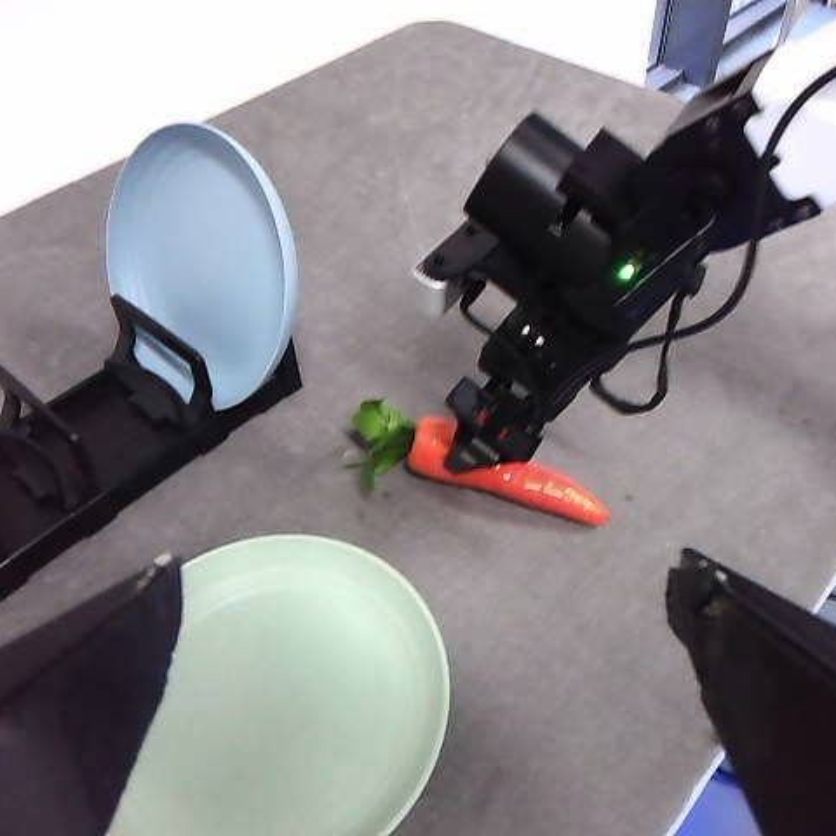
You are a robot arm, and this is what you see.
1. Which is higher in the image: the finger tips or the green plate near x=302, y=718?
the finger tips
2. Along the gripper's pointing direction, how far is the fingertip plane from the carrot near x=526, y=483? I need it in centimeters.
35.8 centimetres
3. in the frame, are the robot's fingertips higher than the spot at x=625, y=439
no
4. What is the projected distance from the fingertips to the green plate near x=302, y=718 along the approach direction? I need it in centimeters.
23.8 centimetres
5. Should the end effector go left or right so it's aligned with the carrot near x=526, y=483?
right
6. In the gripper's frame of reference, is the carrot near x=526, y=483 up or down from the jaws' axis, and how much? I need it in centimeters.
15.0 centimetres down
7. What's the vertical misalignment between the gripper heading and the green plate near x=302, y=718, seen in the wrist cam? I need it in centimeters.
23.7 centimetres down
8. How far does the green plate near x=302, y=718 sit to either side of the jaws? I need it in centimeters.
7.0 centimetres left
